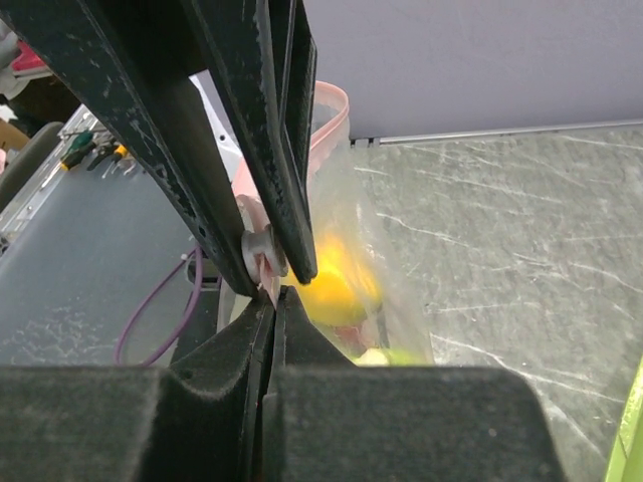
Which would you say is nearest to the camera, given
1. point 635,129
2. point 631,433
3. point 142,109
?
point 142,109

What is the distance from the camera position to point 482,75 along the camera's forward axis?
0.643 meters

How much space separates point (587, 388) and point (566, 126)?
15.87 inches

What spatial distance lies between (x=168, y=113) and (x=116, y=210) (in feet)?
2.212

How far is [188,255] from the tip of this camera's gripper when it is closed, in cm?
47.9

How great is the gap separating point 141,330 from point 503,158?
53.4cm

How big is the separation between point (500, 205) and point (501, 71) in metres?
0.214

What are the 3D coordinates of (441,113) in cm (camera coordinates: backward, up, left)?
(-69.8, 20.1, -18.8)

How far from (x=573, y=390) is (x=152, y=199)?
2.029ft

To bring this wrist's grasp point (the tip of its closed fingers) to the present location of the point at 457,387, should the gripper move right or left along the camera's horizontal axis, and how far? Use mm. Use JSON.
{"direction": "right", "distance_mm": 25}

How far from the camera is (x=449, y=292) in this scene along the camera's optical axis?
492 millimetres

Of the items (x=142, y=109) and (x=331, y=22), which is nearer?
(x=142, y=109)

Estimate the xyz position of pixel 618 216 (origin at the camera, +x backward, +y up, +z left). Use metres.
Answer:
(-0.518, 0.028, -0.340)

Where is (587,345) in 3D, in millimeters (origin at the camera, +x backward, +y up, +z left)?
(-427, -100, -251)

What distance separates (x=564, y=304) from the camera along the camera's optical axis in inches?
18.05

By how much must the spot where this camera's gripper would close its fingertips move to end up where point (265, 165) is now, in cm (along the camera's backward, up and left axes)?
(4.6, 3.6, -0.2)

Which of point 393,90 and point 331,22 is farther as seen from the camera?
point 393,90

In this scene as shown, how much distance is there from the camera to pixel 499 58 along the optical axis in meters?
0.623

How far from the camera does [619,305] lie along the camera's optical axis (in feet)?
1.468

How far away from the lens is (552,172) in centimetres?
58.4

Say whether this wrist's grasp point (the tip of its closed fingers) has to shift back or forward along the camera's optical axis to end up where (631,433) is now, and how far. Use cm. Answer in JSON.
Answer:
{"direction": "forward", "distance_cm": 15.4}

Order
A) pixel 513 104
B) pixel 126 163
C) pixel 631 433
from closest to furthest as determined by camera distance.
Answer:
1. pixel 631 433
2. pixel 513 104
3. pixel 126 163

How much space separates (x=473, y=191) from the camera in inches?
23.06

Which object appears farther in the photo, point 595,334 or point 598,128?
point 598,128

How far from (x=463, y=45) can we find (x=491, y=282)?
0.342m

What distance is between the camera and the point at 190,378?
68mm

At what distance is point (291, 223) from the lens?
0.363 ft
